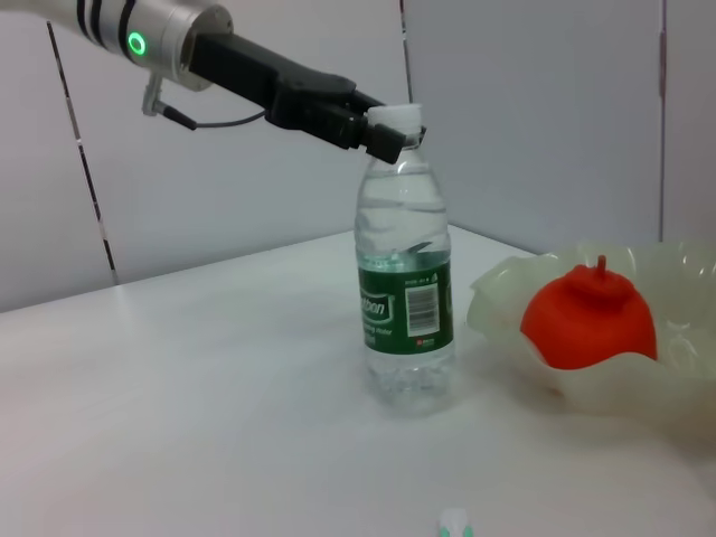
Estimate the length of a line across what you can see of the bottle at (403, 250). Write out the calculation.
Physical size ~ 19.5 cm
Endpoints: (390, 107), (418, 410)
Size in pixels = sqrt((418 - 390)**2 + (410 - 107)**2) = 304 px
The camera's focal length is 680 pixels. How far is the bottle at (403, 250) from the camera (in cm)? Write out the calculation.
Depth = focal length * physical size / size in pixels = 680 * 19.5 / 304 = 43.6 cm
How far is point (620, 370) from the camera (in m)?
0.36
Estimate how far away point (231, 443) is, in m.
0.43
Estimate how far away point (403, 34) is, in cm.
83.0
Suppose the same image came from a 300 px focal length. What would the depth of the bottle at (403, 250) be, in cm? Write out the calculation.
Depth = focal length * physical size / size in pixels = 300 * 19.5 / 304 = 19.2 cm
